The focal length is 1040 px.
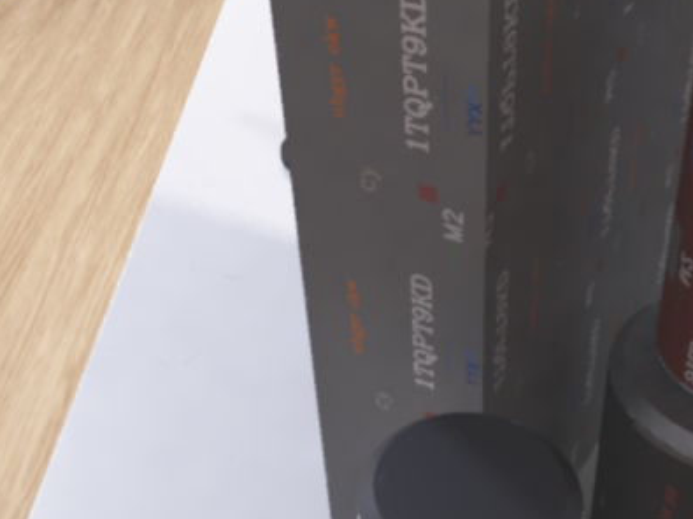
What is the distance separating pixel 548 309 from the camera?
0.309 meters

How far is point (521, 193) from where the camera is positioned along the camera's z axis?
0.852ft

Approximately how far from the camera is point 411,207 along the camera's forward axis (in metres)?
0.254

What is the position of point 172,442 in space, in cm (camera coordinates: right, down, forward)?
(-7.4, 7.8, 44.0)

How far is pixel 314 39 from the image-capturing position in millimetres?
240

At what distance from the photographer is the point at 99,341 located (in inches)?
19.43

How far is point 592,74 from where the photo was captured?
28.0cm

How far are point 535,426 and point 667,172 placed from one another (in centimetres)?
11.9

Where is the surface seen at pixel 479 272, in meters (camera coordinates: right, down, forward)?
(0.033, 0.003, 0.254)

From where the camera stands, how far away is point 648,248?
40.1 centimetres

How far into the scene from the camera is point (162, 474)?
42.7 cm

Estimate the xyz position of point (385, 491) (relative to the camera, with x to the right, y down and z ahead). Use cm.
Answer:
(0.9, 5.4, 24.4)

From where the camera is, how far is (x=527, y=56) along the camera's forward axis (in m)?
0.236
